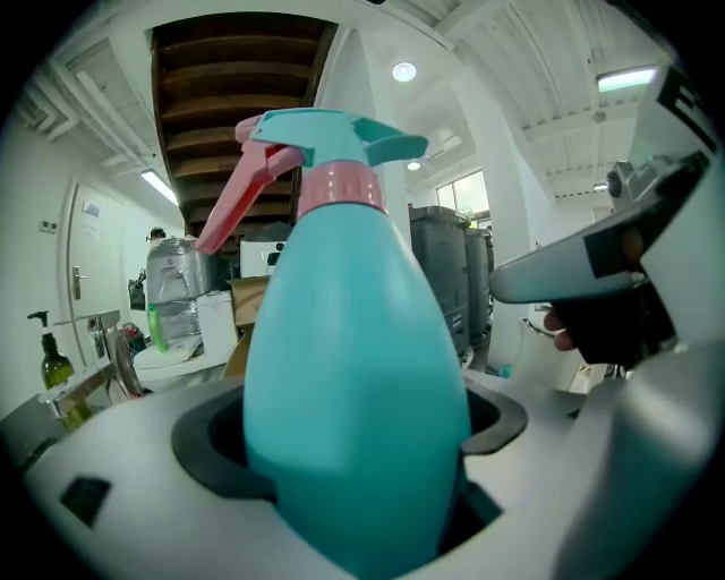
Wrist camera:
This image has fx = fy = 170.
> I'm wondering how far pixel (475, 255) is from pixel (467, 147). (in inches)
My estimate is 239.0 in.
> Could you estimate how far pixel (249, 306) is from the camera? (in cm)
It's roughly 74.5 cm from the lens.
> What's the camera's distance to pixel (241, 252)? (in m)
About 0.954 m.
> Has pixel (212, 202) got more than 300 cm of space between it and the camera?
No.
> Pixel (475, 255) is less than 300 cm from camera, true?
Yes.
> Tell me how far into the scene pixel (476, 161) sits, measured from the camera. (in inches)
181.2 in.
